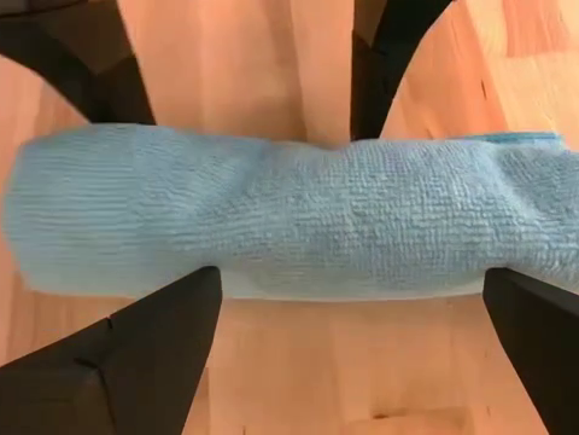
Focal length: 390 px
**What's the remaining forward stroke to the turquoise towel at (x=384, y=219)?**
The turquoise towel at (x=384, y=219) is 0.006 m ahead.

